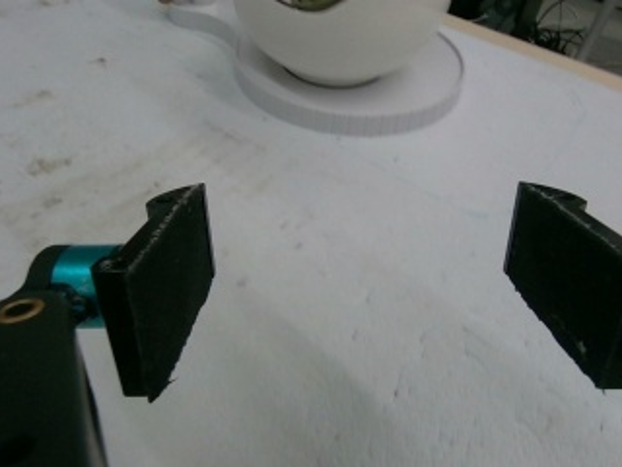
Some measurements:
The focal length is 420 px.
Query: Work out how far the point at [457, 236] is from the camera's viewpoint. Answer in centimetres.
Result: 20.8
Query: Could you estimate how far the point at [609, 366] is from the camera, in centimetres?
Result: 7.8
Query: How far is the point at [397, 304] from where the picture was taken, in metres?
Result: 0.181
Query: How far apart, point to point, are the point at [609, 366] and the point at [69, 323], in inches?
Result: 3.7
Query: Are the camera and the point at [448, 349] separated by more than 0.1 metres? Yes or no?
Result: Yes
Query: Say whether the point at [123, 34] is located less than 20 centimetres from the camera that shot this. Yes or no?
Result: No
